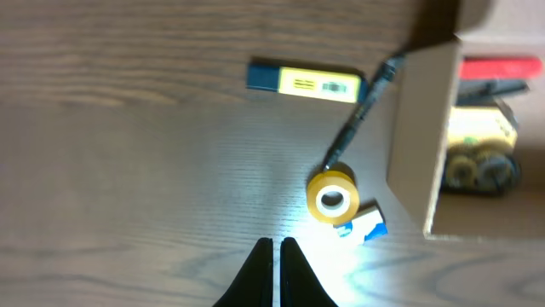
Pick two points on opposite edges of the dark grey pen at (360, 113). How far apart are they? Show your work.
Actual size ≈ 13.1 cm
Edges: (324, 170), (397, 56)
Size in the image = sqrt((397 - 324)^2 + (170 - 56)^2) = 135 px
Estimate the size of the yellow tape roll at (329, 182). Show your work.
Actual size ≈ 5.8 cm
Edges: (332, 170), (332, 223)
Size in the image = 223 - 170 = 53 px
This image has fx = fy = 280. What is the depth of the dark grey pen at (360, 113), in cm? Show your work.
Depth = focal length * actual size / size in the image = 280 * 13.1 / 135 = 27.2 cm
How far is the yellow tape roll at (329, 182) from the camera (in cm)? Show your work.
Depth = focal length * actual size / size in the image = 280 * 5.8 / 53 = 30.6 cm
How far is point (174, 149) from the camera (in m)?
0.311
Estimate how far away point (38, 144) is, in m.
0.325
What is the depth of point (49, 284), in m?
0.384
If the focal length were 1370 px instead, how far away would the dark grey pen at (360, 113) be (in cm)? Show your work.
Depth = focal length * actual size / size in the image = 1370 * 13.1 / 135 = 132.9 cm
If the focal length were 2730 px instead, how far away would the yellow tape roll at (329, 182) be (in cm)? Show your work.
Depth = focal length * actual size / size in the image = 2730 * 5.8 / 53 = 298.8 cm
